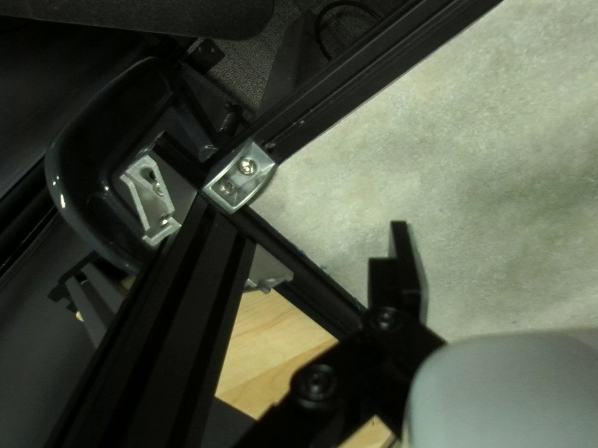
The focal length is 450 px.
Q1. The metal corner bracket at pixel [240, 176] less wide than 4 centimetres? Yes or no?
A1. Yes.

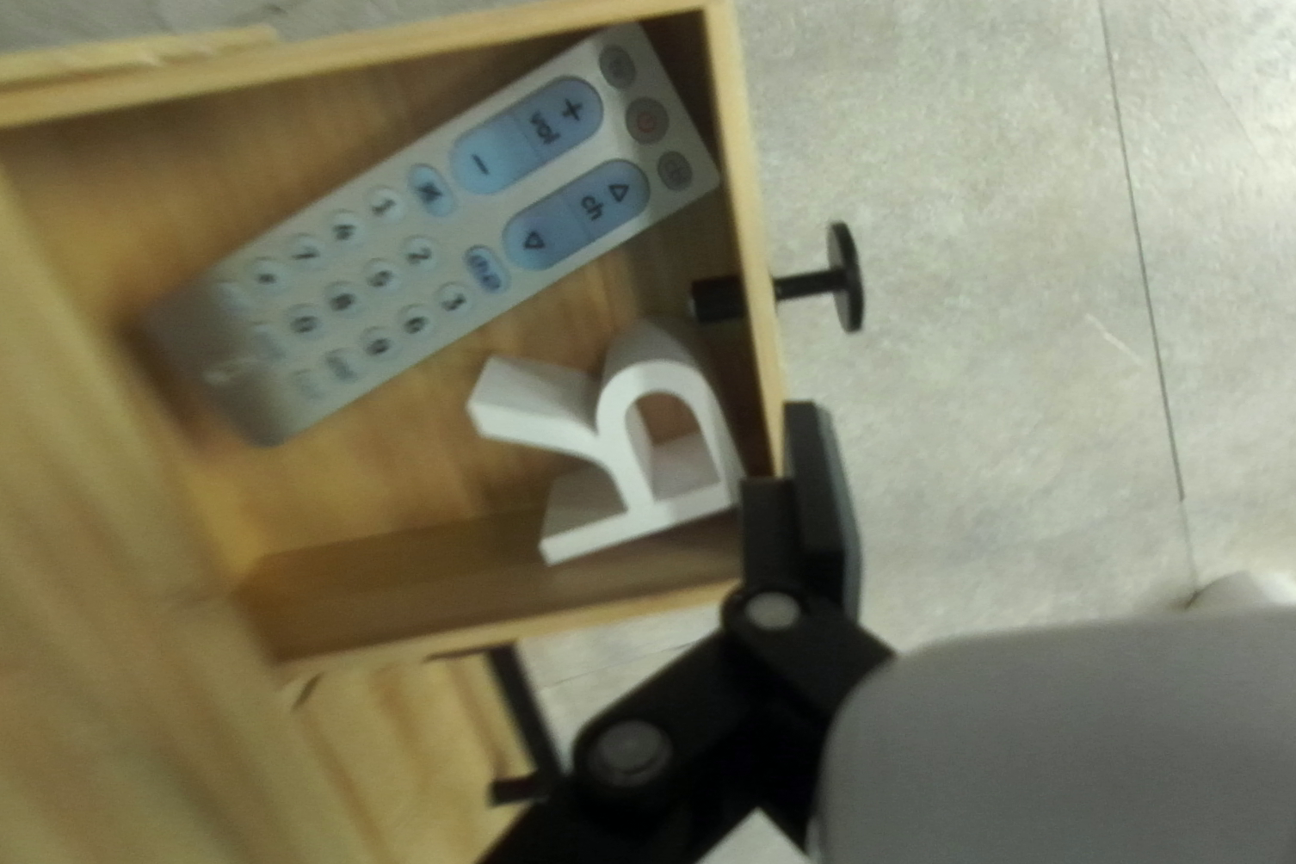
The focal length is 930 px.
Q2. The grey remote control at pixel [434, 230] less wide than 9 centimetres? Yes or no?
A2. Yes.

